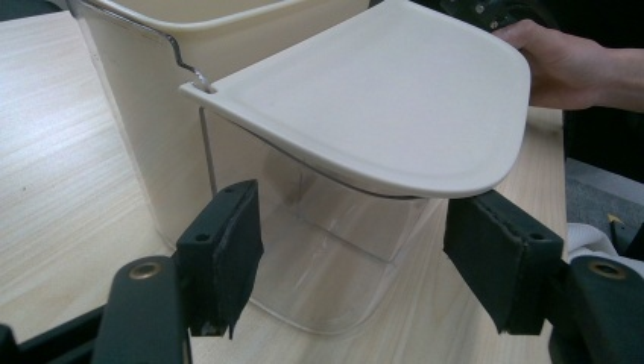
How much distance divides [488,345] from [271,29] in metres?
0.19

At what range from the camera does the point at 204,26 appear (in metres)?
0.09

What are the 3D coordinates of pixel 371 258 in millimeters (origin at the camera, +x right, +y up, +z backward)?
(32, -49, -208)

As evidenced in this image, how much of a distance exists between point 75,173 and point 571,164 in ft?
5.84

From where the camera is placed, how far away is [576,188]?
1.43 metres

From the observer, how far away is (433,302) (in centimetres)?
19.2

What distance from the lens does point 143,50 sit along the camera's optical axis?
0.09m

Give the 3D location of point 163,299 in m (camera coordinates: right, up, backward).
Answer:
(-0.027, -0.021, -0.057)

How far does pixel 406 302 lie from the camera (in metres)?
0.19

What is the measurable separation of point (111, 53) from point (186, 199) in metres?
0.06

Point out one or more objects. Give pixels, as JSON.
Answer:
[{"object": "clear plastic panel", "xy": [333, 251]}, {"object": "lid", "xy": [378, 97]}]

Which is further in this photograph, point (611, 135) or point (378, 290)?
point (611, 135)

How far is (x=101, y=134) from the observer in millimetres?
258

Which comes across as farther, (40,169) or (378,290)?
(40,169)

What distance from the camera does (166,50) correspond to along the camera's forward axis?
3.54 inches

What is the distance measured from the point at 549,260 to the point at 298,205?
0.18 m

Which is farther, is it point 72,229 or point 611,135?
point 611,135

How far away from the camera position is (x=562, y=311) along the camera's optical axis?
0.07 m
